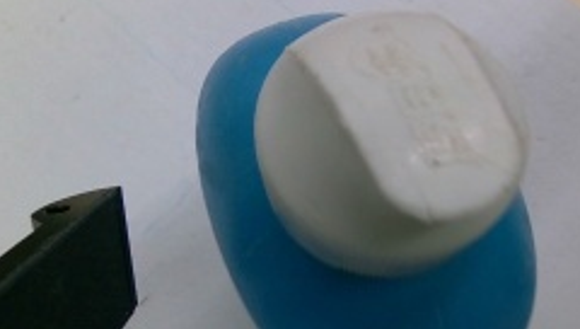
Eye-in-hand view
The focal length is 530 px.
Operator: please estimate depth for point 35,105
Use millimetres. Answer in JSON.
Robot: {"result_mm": 284}
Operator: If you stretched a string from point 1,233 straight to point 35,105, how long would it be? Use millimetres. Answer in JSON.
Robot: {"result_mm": 69}
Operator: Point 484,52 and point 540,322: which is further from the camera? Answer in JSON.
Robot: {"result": "point 484,52"}
